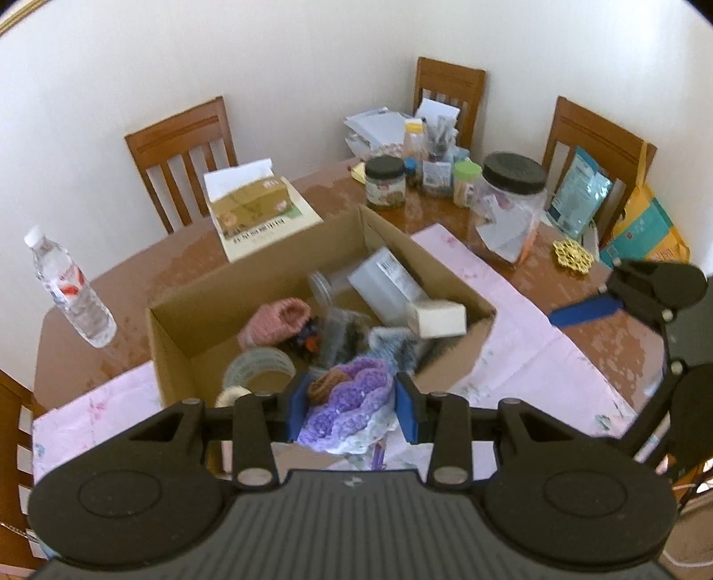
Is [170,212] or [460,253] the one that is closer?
[460,253]

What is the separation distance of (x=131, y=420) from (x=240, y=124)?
1138 mm

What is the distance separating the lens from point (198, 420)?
0.09 metres

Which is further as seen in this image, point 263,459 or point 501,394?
point 501,394

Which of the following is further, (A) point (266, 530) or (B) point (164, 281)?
(B) point (164, 281)

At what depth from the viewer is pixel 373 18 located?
1021 millimetres

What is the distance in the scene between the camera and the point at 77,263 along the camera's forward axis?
1015mm

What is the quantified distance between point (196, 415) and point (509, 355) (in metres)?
0.36

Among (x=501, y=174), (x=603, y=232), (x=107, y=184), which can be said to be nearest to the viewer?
(x=501, y=174)

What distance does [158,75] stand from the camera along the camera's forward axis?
805mm

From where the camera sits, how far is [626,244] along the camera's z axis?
699mm

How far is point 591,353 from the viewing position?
13.62 inches

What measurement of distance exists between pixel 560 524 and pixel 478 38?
143.5 centimetres

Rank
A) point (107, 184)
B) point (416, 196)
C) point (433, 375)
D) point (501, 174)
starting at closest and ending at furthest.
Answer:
point (433, 375)
point (501, 174)
point (416, 196)
point (107, 184)

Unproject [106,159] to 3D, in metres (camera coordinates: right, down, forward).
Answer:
(-0.894, -0.511, 0.879)

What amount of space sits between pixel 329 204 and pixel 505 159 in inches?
13.04

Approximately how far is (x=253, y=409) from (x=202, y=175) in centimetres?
126.9

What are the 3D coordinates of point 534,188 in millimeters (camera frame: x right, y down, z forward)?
(232, -143, 361)

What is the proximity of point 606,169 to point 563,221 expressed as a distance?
0.781 ft

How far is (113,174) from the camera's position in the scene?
36.56 inches

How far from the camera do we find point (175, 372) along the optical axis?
12.25 inches

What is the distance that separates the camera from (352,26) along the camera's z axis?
1018 millimetres

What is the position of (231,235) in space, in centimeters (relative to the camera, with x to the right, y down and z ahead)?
(-20.3, -10.8, 52.4)
